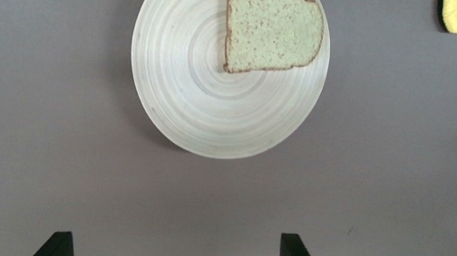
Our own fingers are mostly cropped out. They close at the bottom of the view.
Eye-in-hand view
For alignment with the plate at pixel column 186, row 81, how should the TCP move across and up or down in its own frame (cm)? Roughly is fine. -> 1 centimetre to the left and 9 centimetres up
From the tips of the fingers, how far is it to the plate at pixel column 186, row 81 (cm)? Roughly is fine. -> 38 centimetres
